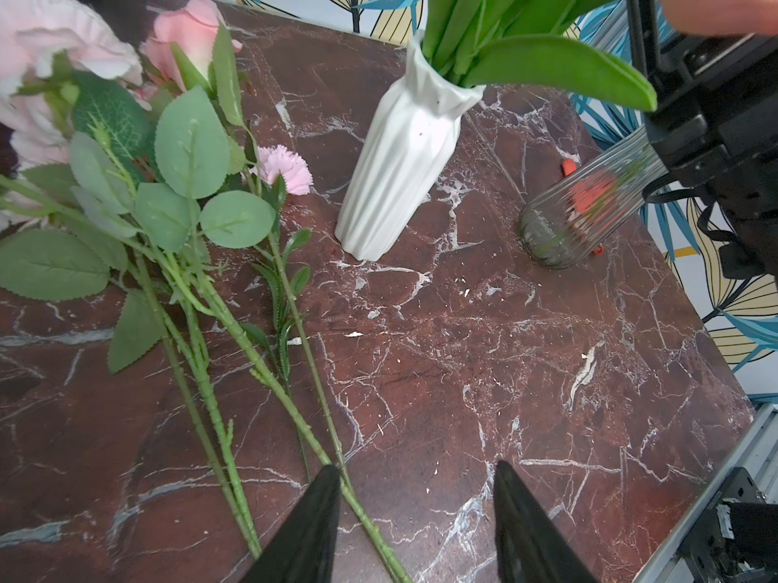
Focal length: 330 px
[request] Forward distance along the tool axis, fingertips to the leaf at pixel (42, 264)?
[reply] The leaf at pixel (42, 264) is 5 inches ahead.
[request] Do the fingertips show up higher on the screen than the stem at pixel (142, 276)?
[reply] No.
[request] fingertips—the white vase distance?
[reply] I'd put it at 7 inches.
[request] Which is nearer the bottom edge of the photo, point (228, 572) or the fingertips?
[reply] Point (228, 572) is closer to the bottom edge than the fingertips.
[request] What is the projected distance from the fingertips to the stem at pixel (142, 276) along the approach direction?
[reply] About 5 inches along the axis.
